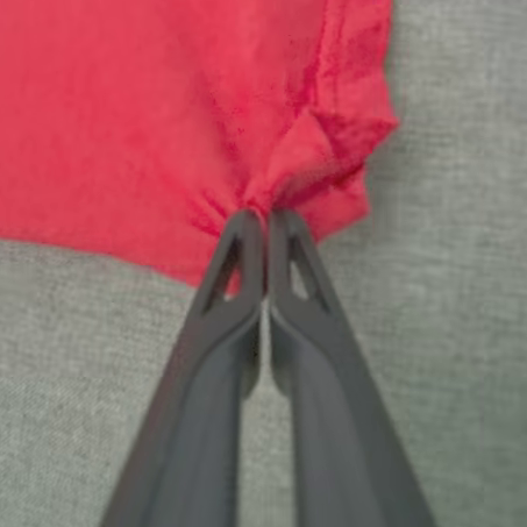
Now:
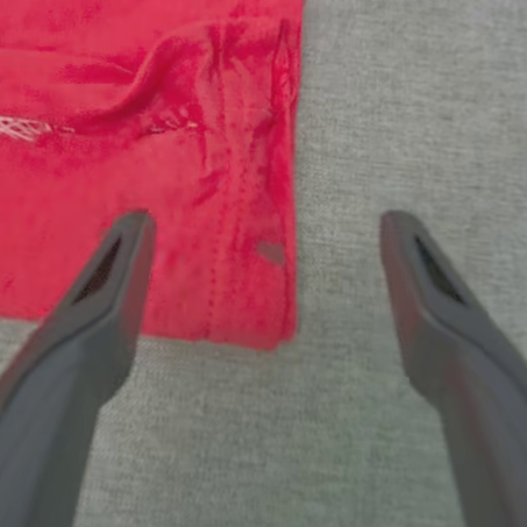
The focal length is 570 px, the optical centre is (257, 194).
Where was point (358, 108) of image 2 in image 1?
out of view
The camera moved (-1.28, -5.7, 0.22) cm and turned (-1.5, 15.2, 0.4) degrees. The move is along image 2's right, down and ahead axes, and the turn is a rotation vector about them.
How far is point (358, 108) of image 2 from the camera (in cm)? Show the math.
In image 1: out of view, so can't triangulate
Estimated depth ~ 16.1 cm
